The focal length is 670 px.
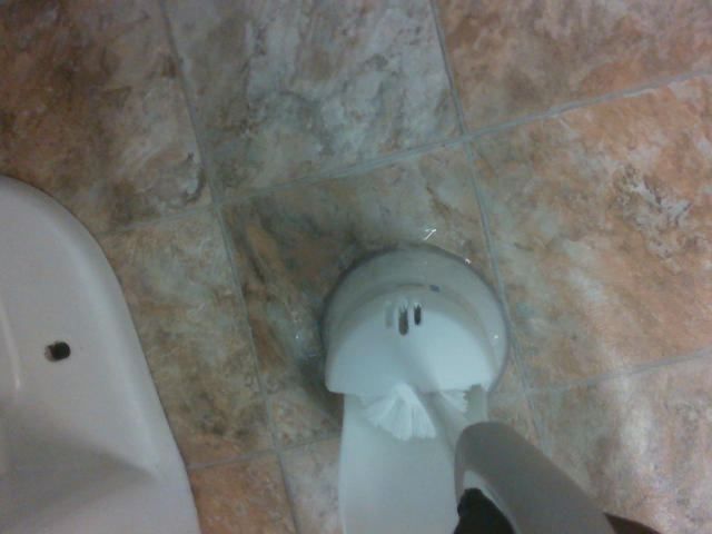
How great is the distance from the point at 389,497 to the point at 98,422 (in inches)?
10.20

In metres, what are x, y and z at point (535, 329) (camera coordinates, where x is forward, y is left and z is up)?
(0.511, -0.135, -0.052)

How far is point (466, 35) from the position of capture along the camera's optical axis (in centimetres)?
50.5

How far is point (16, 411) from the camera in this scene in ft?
1.755

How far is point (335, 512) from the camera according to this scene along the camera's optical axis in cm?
53.6

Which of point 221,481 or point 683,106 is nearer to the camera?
point 683,106

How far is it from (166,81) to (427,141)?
0.209 meters

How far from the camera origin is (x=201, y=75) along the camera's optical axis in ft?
1.728

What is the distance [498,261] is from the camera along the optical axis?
1.681ft

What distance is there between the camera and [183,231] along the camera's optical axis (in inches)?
21.08

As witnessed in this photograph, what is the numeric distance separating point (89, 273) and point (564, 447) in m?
0.388

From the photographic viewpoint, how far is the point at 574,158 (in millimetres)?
501

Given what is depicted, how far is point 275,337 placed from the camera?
1.745ft

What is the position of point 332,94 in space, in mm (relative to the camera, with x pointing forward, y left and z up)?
(519, 20, 128)

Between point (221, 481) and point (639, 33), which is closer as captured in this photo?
point (639, 33)

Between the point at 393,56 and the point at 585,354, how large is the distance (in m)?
0.267

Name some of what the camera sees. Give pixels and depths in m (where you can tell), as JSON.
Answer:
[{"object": "tiled floor", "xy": [312, 89], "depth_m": 0.520}, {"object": "grey handle", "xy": [524, 484]}, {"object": "holder", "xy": [414, 333], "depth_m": 0.340}]
